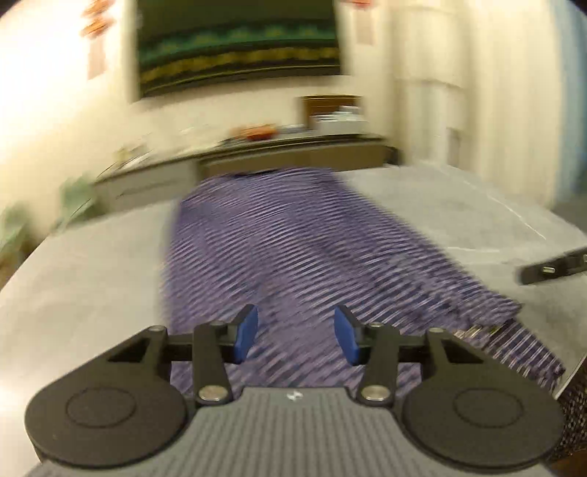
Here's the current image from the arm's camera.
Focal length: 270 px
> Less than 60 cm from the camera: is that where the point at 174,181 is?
No
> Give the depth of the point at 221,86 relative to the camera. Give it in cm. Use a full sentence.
From the lens, the point at 221,86 is about 145.0 cm away.
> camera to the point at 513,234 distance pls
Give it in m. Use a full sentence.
The z-distance from the camera to the point at 513,234 is 0.354 m.
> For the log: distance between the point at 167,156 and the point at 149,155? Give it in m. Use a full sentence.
The segment joining the point at 167,156 and the point at 149,155 has a length of 0.199 m.
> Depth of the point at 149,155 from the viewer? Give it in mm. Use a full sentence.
The point at 149,155 appears at a camera distance of 1458 mm.
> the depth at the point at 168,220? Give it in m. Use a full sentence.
The camera sees the point at 168,220 at a depth of 0.495 m.
